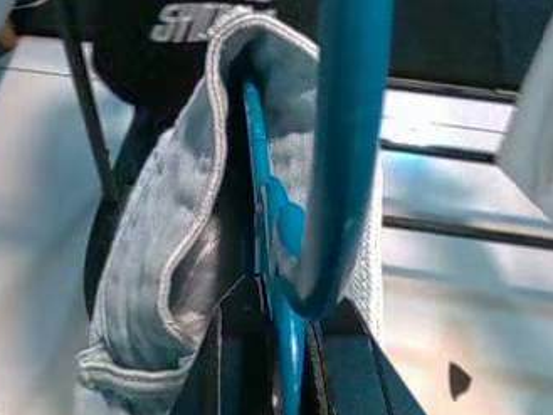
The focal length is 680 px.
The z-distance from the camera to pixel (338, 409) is 74 millimetres.
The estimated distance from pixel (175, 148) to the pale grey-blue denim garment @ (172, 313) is 35 millimetres.
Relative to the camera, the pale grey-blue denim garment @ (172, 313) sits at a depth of 127 millimetres.
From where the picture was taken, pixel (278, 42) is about 134 millimetres away.
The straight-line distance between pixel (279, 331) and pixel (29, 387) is 786 millimetres.
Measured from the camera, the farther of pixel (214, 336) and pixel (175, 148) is pixel (175, 148).
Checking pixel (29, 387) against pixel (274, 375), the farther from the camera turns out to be pixel (29, 387).
